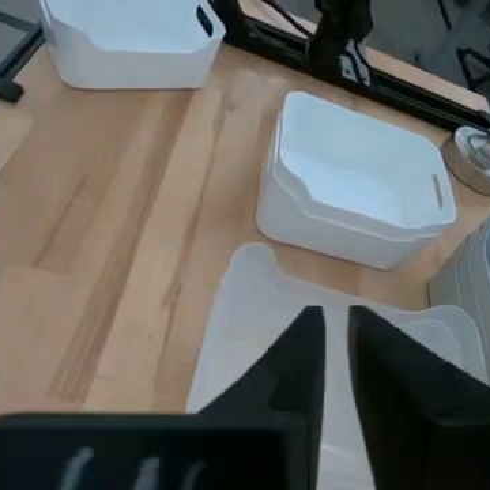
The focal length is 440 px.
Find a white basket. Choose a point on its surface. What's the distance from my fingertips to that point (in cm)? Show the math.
Where the fingertips would meet: pixel (334, 322), depth: about 10.9 cm
White basket: pixel (349, 219), depth: about 43.6 cm
Forward = object depth - fingertip depth = 43.6 - 10.9 = 32.7 cm
Right of the fingertips: about 4.6 cm
Down from the fingertips: about -4.5 cm
Total distance = sqrt(forward^2 + right^2 + down^2) = sqrt(32.7^2 + 4.6^2 + (-4.5)^2) = 33.3 cm
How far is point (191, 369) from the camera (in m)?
0.361
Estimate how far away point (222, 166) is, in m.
0.515
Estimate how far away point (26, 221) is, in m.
0.386
